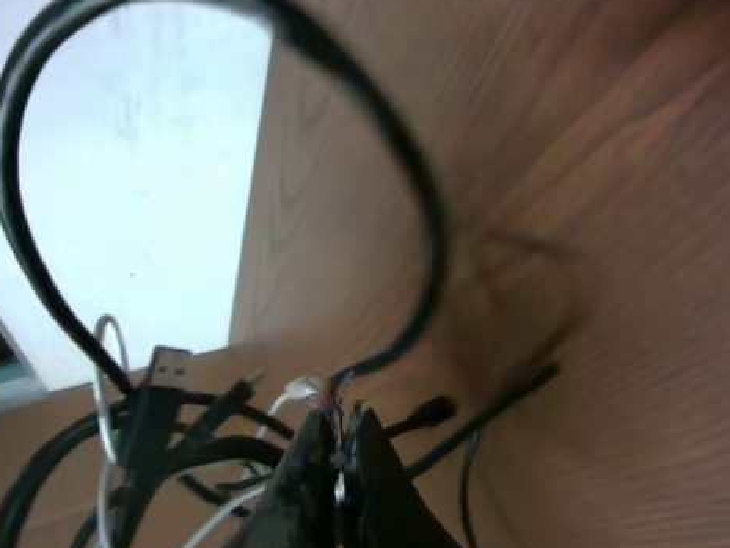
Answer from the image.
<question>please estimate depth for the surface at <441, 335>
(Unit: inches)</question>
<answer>approximately 12.9 inches</answer>
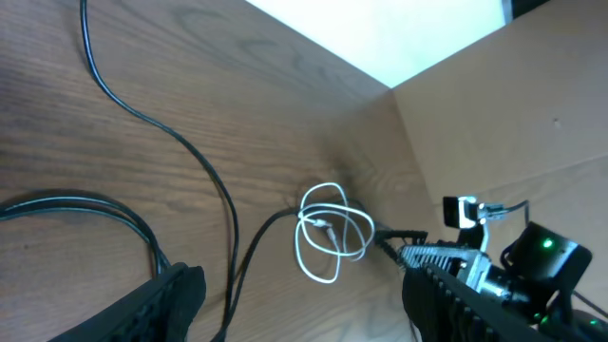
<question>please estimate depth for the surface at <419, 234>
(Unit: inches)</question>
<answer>approximately 17.3 inches</answer>
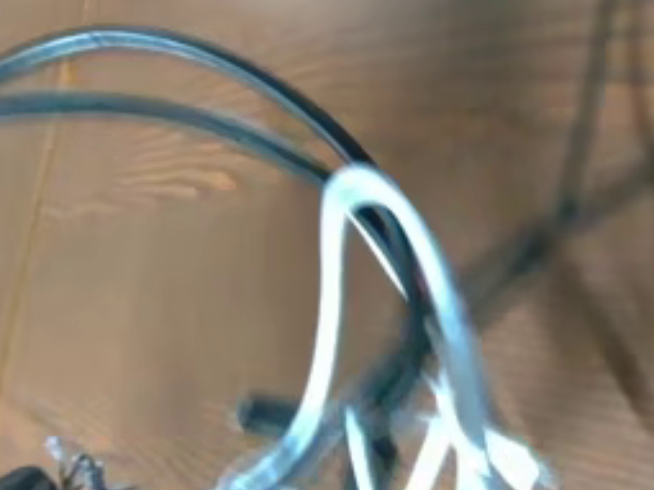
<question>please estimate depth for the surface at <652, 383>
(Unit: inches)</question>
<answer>approximately 9.4 inches</answer>
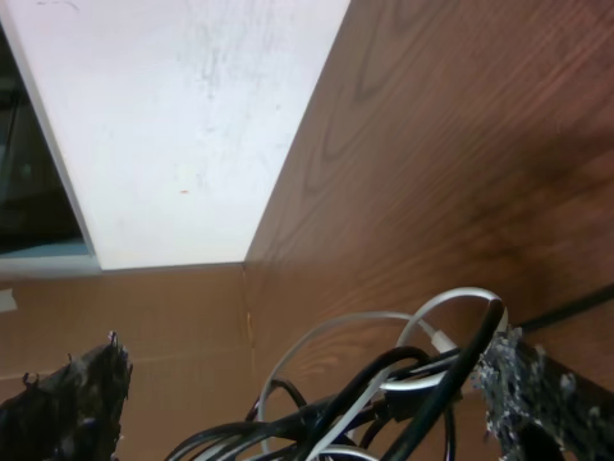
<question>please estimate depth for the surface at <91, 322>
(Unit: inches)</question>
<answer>approximately 36.9 inches</answer>
